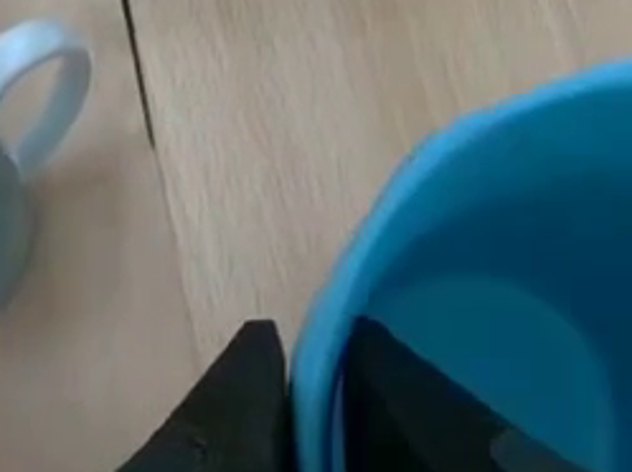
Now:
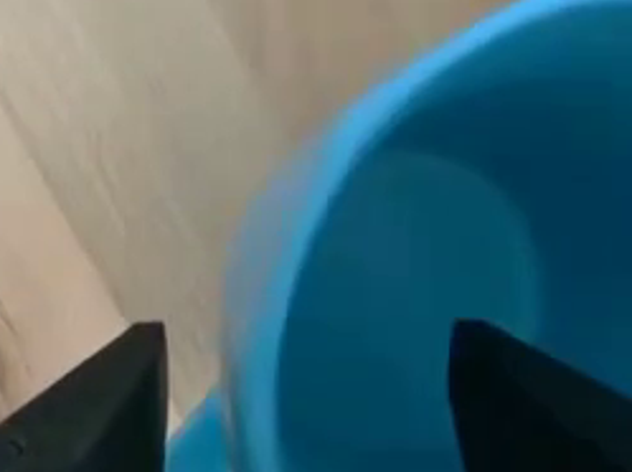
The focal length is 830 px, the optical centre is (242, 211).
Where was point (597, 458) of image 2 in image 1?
on the gripper
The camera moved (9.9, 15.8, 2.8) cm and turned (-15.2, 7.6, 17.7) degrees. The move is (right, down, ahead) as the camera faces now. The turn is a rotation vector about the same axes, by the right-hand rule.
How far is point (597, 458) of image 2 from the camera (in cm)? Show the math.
In image 1: it moves with the camera, so can't triangulate
Estimated depth ≈ 7.0 cm
